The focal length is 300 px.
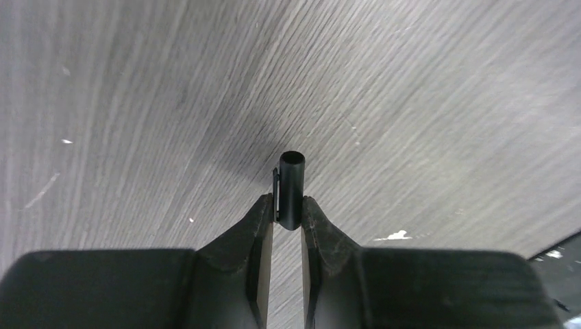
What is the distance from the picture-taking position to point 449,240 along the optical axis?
0.193 metres

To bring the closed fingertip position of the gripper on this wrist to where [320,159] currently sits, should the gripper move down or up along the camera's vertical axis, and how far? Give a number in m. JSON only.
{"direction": "up", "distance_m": 0.021}

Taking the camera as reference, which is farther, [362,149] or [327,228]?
[362,149]

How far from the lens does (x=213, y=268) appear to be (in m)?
0.042

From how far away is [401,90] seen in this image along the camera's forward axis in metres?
0.128

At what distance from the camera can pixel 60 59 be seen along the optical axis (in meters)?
0.116

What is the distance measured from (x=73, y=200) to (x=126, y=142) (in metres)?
0.056

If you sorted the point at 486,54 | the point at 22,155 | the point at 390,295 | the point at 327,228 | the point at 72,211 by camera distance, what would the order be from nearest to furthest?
the point at 390,295 < the point at 327,228 < the point at 486,54 < the point at 22,155 < the point at 72,211

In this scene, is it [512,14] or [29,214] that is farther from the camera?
[29,214]

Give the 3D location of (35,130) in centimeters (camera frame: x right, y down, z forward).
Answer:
(-11.7, -1.6, 13.4)

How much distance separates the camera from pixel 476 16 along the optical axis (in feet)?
0.362

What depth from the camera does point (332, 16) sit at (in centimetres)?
10.9

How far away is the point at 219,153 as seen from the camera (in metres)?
0.145

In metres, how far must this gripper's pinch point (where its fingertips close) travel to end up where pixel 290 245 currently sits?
0.053

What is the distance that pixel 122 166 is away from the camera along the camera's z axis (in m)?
0.149

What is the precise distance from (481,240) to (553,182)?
54 mm

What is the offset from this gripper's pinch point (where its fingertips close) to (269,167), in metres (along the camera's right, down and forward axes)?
(-0.008, -0.017, 0.002)

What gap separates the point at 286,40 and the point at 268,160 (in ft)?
0.191

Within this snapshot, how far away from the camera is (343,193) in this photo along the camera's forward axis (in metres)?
0.164

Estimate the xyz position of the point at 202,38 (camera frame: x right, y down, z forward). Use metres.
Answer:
(-0.034, -0.049, 0.112)

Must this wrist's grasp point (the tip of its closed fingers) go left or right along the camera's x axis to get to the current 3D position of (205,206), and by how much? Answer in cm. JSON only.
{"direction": "left", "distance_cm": 4.5}

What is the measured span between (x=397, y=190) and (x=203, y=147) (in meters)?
0.106

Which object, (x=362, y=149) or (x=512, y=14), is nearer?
(x=512, y=14)

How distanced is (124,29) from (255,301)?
0.107 metres

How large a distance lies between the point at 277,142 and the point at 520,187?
0.458 feet

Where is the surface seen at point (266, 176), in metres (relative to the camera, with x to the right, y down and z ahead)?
(-0.012, 0.005, 0.155)

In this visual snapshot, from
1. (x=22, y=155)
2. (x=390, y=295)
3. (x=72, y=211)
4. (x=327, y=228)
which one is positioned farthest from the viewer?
(x=72, y=211)
